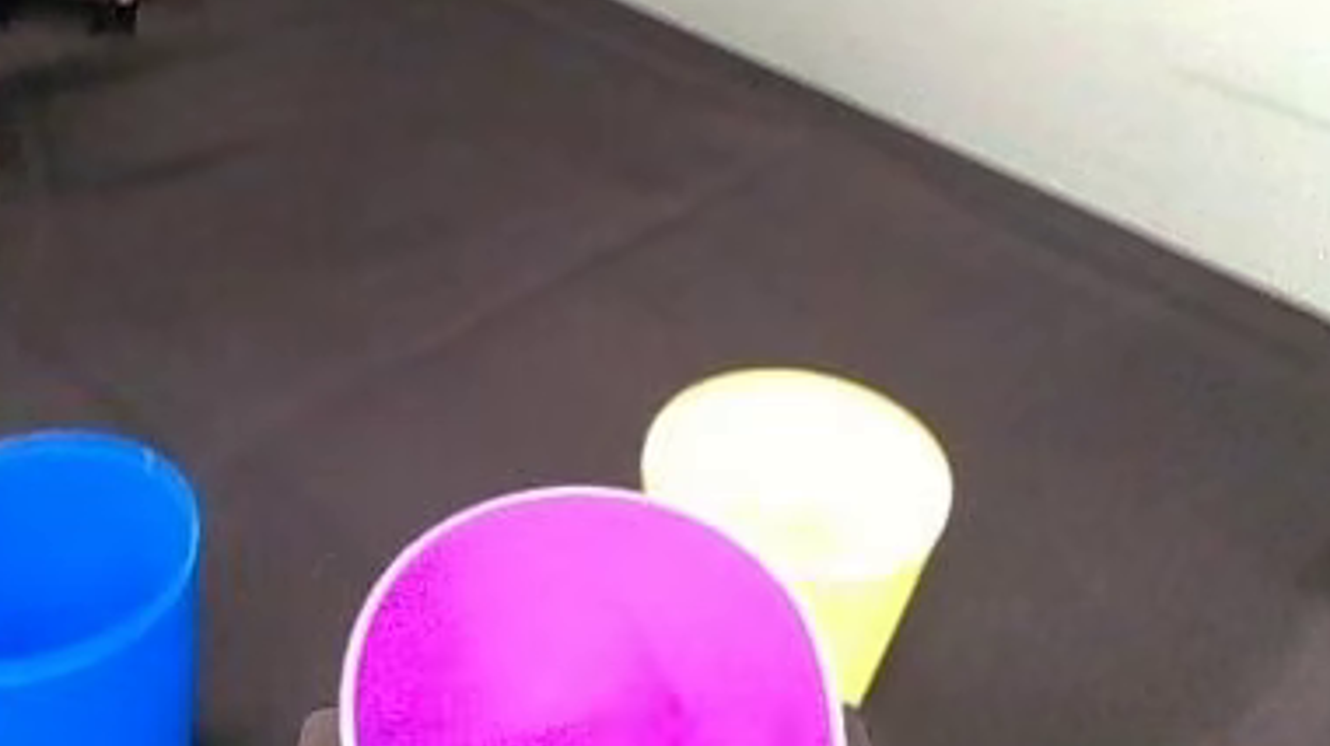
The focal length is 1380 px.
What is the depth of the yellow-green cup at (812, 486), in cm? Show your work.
Real span: about 6.5 cm
Opposite edges: (711, 380), (914, 593)
Span in pixels = sqrt((914 - 711)^2 + (593 - 380)^2) = 294 px
Distance = focal length * real span / span in pixels = 1380 * 6.5 / 294 = 30.5 cm
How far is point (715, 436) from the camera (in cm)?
30.5
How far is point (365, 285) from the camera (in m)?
0.483
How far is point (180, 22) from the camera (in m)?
0.648
